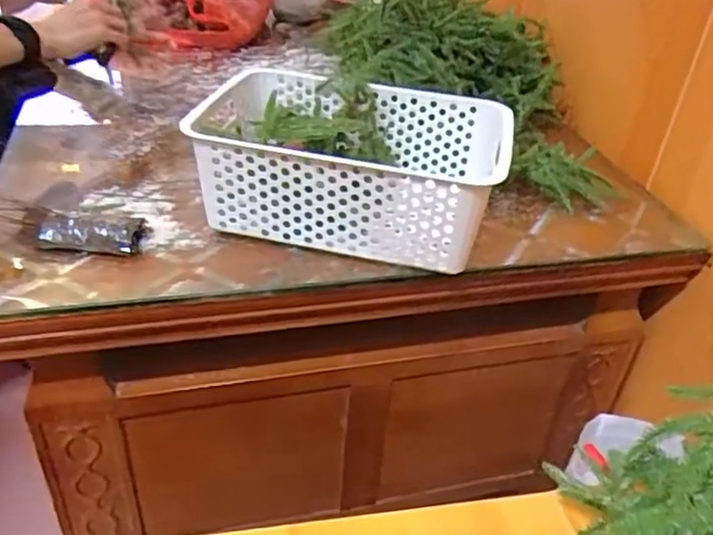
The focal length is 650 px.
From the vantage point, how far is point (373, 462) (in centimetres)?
88.7

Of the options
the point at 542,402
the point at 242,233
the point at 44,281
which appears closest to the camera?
the point at 44,281

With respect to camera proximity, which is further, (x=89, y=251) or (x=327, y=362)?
(x=327, y=362)

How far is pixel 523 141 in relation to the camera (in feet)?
2.838

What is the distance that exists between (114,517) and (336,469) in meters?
0.285

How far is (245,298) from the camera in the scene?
61.6cm

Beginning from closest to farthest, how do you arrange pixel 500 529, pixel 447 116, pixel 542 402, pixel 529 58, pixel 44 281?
pixel 500 529
pixel 44 281
pixel 447 116
pixel 542 402
pixel 529 58

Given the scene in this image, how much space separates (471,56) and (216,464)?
0.678m

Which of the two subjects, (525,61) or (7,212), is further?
(525,61)

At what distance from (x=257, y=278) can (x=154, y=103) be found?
1.648 ft

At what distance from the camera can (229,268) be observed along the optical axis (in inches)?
25.40

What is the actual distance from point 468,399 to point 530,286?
215mm

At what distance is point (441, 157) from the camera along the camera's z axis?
2.557 ft

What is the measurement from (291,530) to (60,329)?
0.295 m

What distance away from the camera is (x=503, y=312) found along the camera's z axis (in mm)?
779

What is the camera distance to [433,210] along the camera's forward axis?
1.967 feet

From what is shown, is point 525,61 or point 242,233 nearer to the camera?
point 242,233

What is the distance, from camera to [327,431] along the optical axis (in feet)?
2.686

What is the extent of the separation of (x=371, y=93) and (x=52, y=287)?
40.5 centimetres

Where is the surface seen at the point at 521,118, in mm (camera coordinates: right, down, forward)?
(229, -207, 897)

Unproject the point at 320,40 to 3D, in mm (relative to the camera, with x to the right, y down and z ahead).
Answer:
(-72, -456, 1301)

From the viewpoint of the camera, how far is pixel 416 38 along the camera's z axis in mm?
959

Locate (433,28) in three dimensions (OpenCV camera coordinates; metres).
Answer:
(0.115, -0.355, 0.963)
